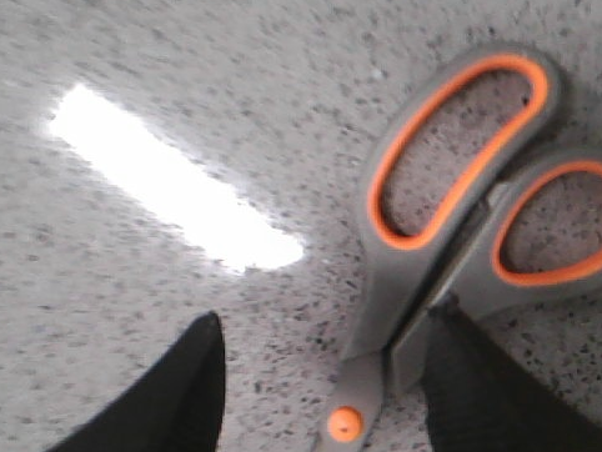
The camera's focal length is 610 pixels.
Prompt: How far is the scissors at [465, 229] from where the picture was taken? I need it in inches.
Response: roughly 6.8 in

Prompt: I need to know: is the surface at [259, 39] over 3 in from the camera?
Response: yes

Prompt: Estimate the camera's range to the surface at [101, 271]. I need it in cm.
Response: roughly 19.8 cm

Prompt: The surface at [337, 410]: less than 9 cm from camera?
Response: no

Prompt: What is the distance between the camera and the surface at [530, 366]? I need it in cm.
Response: roughly 18.1 cm

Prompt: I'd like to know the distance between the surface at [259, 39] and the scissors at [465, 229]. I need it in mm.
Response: roughly 85 mm

